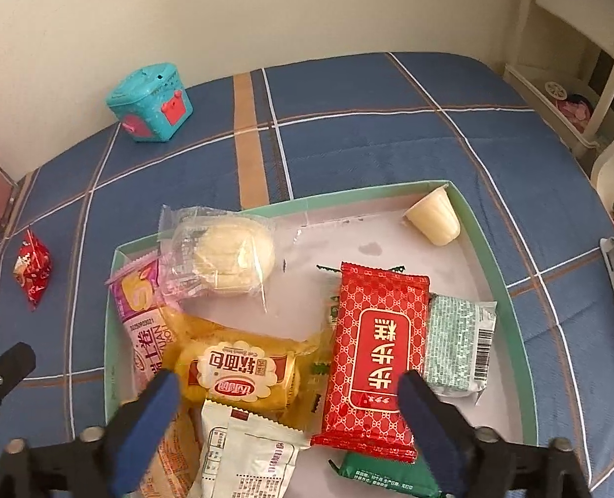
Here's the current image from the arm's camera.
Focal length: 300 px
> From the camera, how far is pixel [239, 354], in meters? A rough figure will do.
0.15m.
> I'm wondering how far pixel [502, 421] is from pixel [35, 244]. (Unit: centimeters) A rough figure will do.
47cm.
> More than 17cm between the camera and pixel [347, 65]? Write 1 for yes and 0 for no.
1
